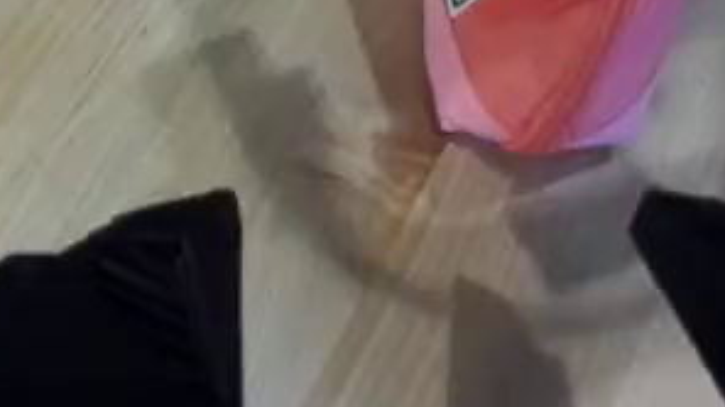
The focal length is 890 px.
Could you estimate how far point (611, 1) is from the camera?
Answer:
272 mm
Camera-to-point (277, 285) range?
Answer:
304 mm
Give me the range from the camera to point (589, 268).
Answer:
336 mm
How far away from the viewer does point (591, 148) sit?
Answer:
352 mm
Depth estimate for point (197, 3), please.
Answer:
329 mm
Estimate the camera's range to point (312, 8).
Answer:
340 mm
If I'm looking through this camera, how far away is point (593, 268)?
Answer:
337 mm
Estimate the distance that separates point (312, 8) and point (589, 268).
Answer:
139 mm
